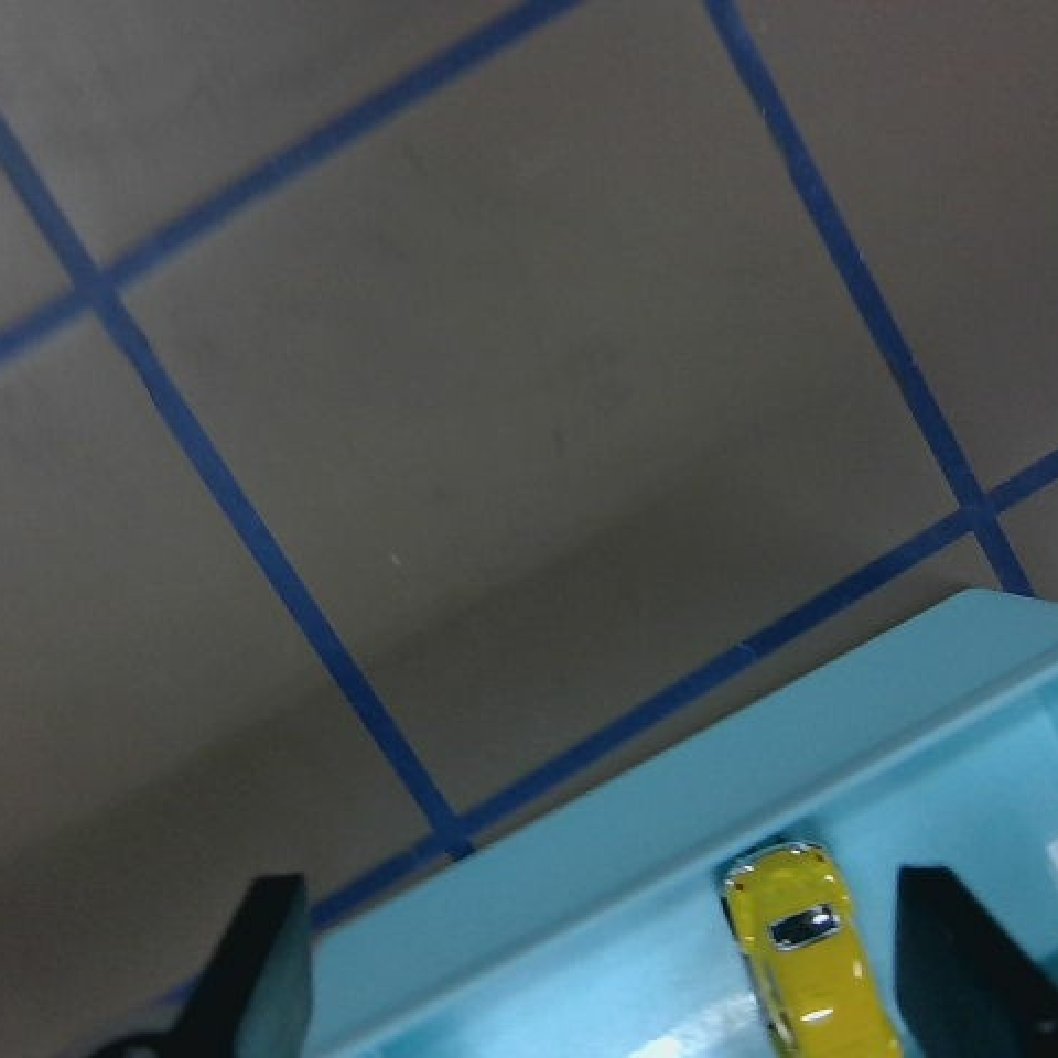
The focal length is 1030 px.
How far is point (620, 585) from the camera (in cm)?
39.1
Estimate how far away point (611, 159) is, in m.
0.37
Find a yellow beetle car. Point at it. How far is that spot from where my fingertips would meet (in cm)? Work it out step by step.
Where the fingertips would meet: pixel (595, 898), depth ~ 16.0 cm
Yellow beetle car: pixel (787, 898), depth ~ 37.8 cm
Ahead = object depth - fingertip depth = 37.8 - 16.0 = 21.8 cm
Right of the fingertips ~ 8.7 cm
Down from the fingertips ~ 7.9 cm
Straight-line distance = sqrt(ahead**2 + right**2 + down**2) = sqrt(21.8**2 + 8.7**2 + 7.9**2) = 24.8 cm
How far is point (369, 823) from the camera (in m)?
0.40
